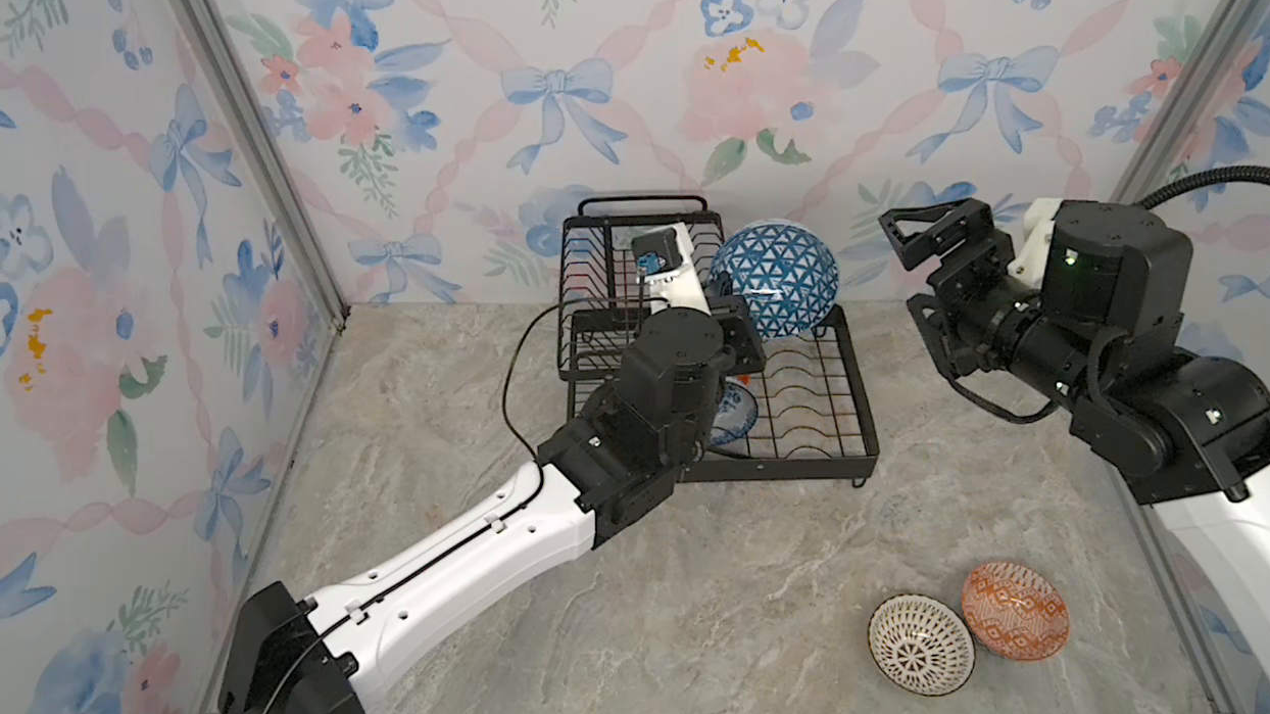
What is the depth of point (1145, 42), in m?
0.923
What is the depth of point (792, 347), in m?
1.176
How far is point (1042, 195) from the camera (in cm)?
109.7
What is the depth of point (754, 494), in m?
1.016
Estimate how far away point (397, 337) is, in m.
1.197
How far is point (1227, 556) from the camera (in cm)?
41.7
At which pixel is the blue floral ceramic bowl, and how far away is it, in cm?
(735, 413), 105.2 cm
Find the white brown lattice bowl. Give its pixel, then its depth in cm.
(917, 643), 87.5 cm
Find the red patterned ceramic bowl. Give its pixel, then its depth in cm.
(1018, 612), 90.0 cm
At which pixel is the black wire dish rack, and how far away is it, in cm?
(814, 419), 108.6 cm
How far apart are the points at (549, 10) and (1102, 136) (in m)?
0.740
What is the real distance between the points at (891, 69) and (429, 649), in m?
0.865
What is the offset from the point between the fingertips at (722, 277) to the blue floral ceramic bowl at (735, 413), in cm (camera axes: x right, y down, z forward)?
4.8, 13.8, 34.2
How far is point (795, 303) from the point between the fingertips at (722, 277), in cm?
7.4
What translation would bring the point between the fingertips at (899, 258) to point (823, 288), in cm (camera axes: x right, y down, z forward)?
-5.0, 1.7, 6.0
